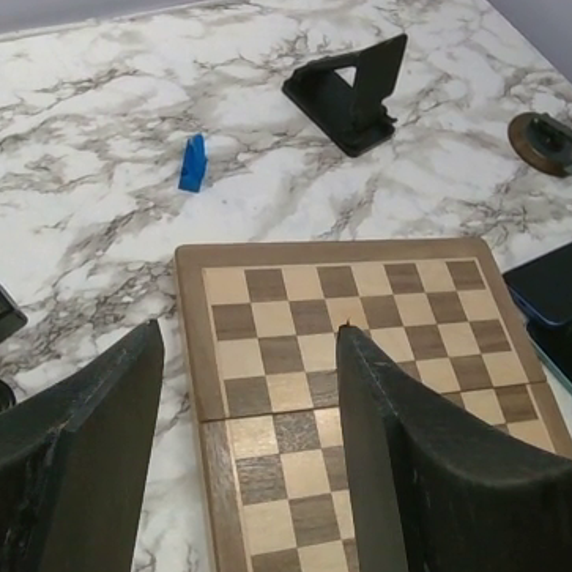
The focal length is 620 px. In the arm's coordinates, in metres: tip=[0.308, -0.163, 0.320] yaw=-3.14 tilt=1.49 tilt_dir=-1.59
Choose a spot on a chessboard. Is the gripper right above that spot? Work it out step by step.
Chessboard: at (262, 306)
Spot straight below the gripper: (149, 560)
Error right in the picture ≈ 0.063 m
Error up in the picture ≈ 0.178 m
Picture right, in the arm's axes = (cos(yaw), sin(yaw)) = (cos(-3.14), sin(-3.14)) = (-1.000, -0.002)
Picture up, in the arm's axes = (-sin(yaw), cos(yaw)) = (0.002, -1.000)
Move = error right × picture right + error up × picture up = 0.063 × (-1.000, -0.002) + 0.178 × (0.002, -1.000) = (-0.063, -0.178) m
Goal = tip + move = (0.308, -0.163) + (-0.063, -0.178) = (0.245, -0.341) m
Distance to move = √((-0.063)² + (-0.178)²) = 0.189 m
Lined up (within 0.02 m)? 0.189 ≥ 0.02, so no
